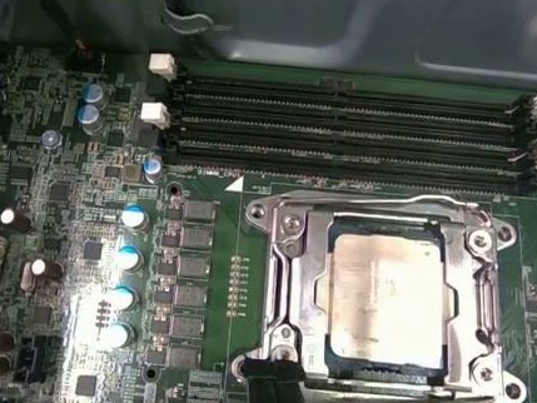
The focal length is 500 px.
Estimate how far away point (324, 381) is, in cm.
16.8
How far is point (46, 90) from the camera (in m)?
0.200
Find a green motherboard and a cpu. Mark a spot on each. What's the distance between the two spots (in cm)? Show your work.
Green motherboard: at (208, 299), depth: about 17.9 cm
Cpu: at (384, 299), depth: about 17.3 cm
Offset across the image: about 6.2 cm
Depth offset = 17.9 - 17.3 = 0.6 cm
Straight-line distance = sqrt(offset across the image^2 + depth offset^2) = sqrt(6.2^2 + 0.6^2) = 6.2 cm
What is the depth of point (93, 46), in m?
0.204
